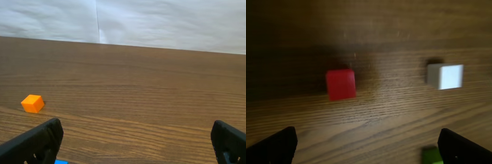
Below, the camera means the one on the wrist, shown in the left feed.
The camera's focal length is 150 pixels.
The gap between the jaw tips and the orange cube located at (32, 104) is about 30 centimeters.
